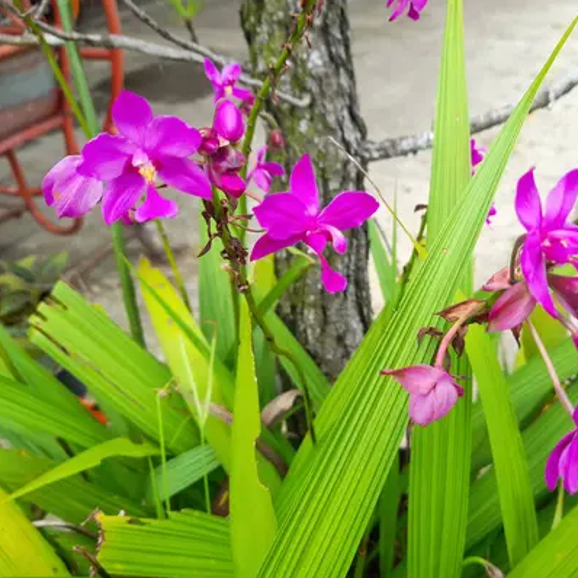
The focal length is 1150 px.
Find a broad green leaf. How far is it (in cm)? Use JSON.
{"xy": [244, 468], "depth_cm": 43.1}
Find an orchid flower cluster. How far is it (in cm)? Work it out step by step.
Pixel: (202, 173)
Edges: (60, 161), (371, 214)
Size in the image = √((371 - 60)² + (214 - 161)²) = 315 px
Physical size ≈ 10.3 cm
Distance from the camera = focal length × physical size / size in the image = 1150 × 10.3 / 315 = 37.6 cm
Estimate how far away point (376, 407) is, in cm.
38.3
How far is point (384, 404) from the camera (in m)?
0.385
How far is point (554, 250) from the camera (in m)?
0.354
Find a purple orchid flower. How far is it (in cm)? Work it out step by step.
Pixel: (552, 235)
Edges: (532, 170), (558, 317)
Size in the image = √((558 - 532)² + (317 - 170)²) = 149 px
Physical size ≈ 4.6 cm
Distance from the camera = focal length × physical size / size in the image = 1150 × 4.6 / 149 = 35.5 cm
